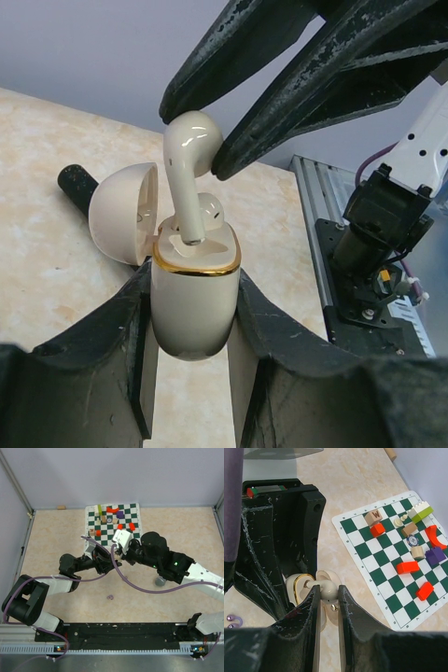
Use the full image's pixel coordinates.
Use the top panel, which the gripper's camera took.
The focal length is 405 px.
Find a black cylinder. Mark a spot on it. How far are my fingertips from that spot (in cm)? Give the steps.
Where the fingertips would meet: at (190, 276), depth ≈ 14.9 cm
Black cylinder: at (73, 178), depth ≈ 49.8 cm
Forward = object depth - fingertip depth = 49.8 - 14.9 = 34.9 cm
Right of the fingertips ≈ -14.6 cm
Down from the fingertips ≈ -7.5 cm
Total distance = √(forward² + right² + down²) = √(34.9² + (-14.6)² + (-7.5)²) = 38.6 cm
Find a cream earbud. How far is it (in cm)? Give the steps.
Pixel: (190, 150)
Edge pixels: (193, 111), (193, 245)
Span in the image = 245 - 111 = 134 px
Real span ≈ 3.1 cm
Distance = focal length × real span / span in the image = 405 × 3.1 / 134 = 9.4 cm
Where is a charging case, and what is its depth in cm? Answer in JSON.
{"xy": [196, 322], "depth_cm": 9.6}
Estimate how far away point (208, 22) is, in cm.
66.9
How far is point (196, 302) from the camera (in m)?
0.094
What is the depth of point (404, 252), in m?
0.475
